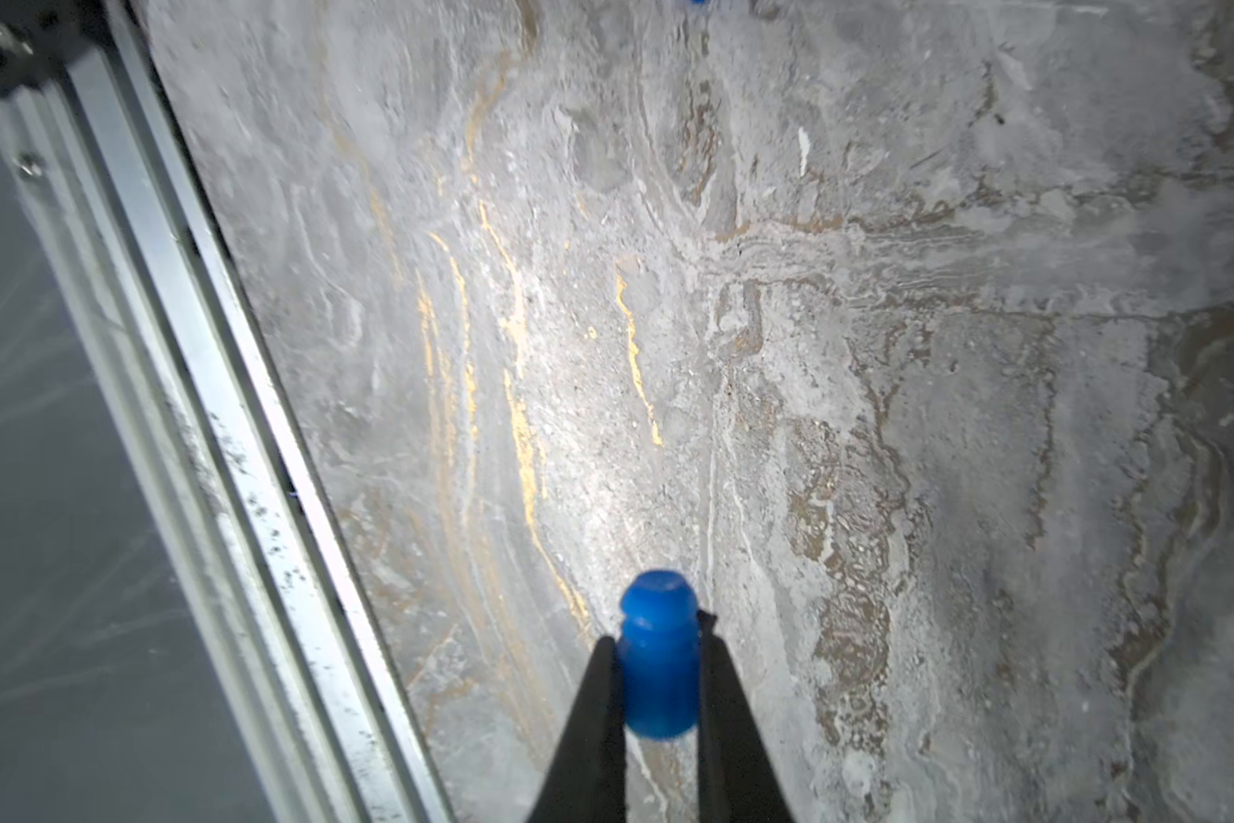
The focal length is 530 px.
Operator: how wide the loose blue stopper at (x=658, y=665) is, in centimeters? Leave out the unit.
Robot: 1.3
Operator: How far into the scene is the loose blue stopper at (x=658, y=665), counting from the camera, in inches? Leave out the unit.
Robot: 3.3
